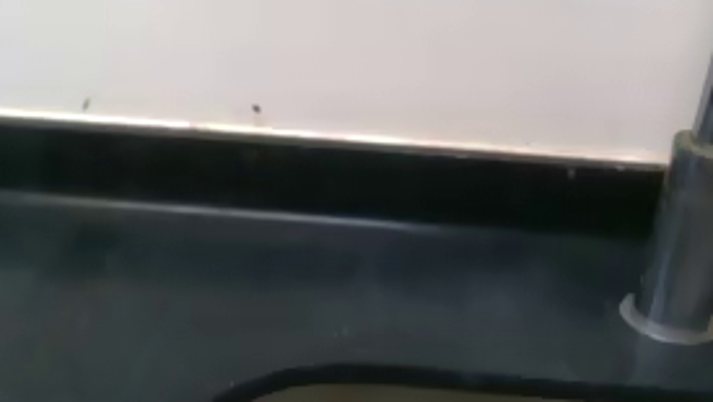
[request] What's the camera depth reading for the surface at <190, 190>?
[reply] Looks like 50.4 cm.
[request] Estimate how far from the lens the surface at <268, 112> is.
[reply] I'd estimate 49.6 cm.
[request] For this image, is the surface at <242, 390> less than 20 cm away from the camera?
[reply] No.
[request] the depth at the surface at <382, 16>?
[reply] I'd estimate 46.9 cm.
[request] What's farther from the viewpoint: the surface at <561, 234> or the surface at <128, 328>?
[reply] The surface at <561, 234> sits farther back.
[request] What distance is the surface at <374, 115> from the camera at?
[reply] Somewhere near 49.2 cm.
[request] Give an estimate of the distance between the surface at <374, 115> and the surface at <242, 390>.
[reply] roughly 19.4 cm
